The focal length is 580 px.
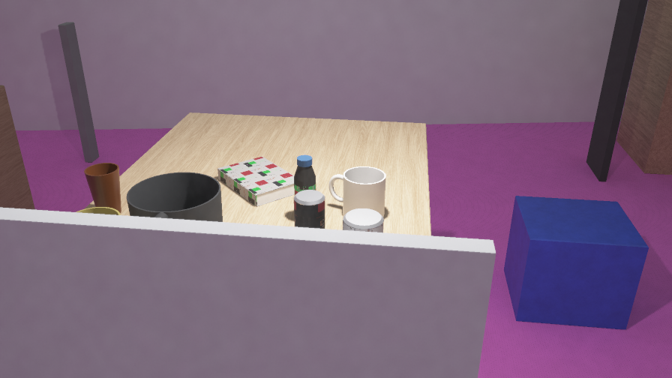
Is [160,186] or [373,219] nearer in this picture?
[373,219]

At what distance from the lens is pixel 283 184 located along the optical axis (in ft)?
4.150

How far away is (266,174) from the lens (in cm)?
131.4

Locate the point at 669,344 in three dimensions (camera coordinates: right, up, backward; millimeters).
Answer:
(1214, -567, -2121)

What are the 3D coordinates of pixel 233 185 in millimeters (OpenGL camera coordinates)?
(-228, 8, -1296)

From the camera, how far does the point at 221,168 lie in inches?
52.86

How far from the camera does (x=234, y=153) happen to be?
4.908 feet

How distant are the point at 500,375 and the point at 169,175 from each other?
1.380 m

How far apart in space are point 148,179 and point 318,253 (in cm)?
75.2

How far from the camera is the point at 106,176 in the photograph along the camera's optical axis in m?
1.140

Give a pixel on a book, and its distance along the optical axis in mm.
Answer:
(258, 181), 1281 mm

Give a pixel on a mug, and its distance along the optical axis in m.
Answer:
(361,191), 1.136 m

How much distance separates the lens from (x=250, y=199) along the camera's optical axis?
48.98 inches

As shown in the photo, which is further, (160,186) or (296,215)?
(160,186)

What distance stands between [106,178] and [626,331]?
1.943m

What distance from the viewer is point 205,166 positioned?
1418 mm

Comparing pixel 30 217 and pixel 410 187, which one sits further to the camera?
pixel 410 187

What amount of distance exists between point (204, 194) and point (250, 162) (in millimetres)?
230

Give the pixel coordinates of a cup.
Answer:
(104,184)

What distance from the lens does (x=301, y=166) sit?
1128 millimetres
